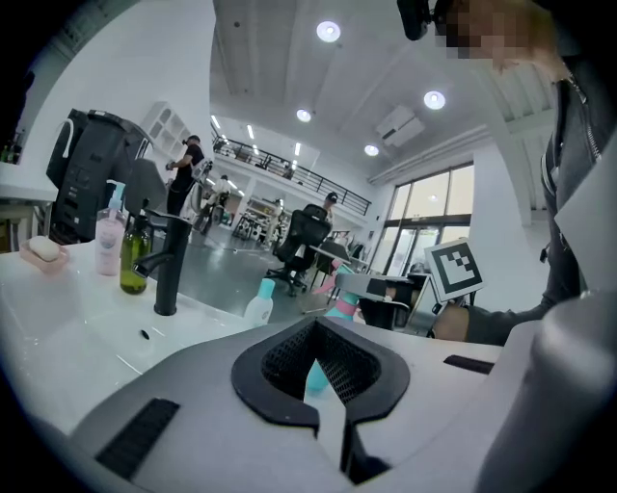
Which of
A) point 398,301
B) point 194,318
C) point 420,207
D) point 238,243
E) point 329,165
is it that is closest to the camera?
point 398,301

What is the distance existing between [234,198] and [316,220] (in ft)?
18.284

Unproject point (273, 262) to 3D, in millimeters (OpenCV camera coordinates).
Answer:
(-857, 370, 3060)

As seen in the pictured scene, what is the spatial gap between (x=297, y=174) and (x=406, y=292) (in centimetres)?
696.1

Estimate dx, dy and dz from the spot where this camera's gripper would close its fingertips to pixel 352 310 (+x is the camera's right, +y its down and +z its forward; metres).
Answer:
(0.055, 0.052, 0.109)

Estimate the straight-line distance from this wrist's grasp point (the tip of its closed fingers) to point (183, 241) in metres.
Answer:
0.248

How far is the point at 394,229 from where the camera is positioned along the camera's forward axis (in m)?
4.939

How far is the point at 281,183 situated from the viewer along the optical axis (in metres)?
5.736

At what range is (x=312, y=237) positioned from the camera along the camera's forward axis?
1.742 metres

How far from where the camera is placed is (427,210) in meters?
3.783

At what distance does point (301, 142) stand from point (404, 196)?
511.2 cm

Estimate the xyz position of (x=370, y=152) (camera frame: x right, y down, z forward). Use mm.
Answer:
(2196, -3557, 4834)

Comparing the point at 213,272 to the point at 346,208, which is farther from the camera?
the point at 346,208

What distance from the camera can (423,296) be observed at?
139 millimetres

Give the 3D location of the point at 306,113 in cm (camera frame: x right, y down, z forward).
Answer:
(-24.7, -458.7, 402.8)

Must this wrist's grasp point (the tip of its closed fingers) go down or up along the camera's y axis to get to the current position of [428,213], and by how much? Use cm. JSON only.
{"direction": "up", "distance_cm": 102.8}

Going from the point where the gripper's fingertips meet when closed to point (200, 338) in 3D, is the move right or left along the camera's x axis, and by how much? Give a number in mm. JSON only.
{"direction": "left", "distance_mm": 197}

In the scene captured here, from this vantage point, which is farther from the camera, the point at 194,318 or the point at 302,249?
the point at 302,249

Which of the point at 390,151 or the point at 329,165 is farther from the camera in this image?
the point at 329,165

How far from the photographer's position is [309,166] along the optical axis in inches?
263.38

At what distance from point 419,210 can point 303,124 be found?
5809 mm

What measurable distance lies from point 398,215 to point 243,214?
5.902 metres

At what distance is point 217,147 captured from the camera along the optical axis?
17.428 feet

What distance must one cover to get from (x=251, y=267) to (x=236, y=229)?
337.8 cm

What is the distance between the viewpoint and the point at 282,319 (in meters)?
1.182

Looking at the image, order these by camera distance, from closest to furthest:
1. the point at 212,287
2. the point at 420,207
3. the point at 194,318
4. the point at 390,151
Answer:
the point at 194,318
the point at 212,287
the point at 420,207
the point at 390,151

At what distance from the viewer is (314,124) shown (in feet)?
17.001
